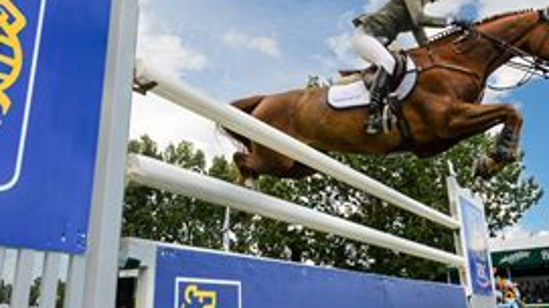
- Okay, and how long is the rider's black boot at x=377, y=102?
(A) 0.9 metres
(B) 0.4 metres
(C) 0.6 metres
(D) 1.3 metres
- B
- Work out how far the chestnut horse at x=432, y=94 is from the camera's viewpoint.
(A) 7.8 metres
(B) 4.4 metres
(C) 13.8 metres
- B
